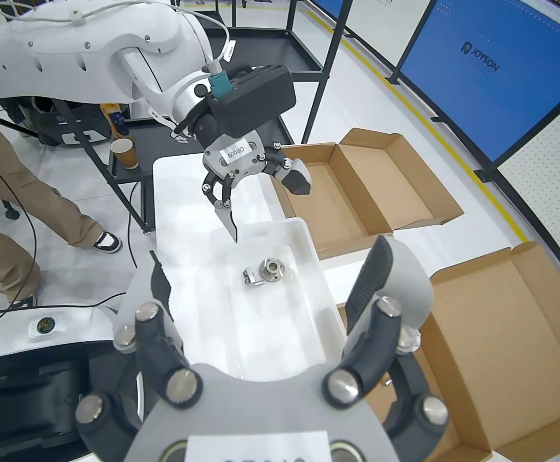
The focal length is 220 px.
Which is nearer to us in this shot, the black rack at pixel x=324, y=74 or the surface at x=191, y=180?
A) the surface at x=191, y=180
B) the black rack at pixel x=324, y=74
A) the surface at x=191, y=180
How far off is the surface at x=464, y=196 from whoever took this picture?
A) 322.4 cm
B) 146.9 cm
B) 146.9 cm
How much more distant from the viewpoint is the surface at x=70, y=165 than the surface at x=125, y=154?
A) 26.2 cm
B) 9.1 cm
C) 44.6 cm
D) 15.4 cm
C) 44.6 cm
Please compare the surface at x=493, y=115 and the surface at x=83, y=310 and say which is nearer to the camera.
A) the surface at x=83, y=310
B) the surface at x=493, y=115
A) the surface at x=83, y=310
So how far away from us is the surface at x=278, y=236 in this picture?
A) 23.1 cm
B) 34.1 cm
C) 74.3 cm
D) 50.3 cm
D) 50.3 cm
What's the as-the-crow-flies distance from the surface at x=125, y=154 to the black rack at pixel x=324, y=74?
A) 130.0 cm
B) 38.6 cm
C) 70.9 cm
C) 70.9 cm
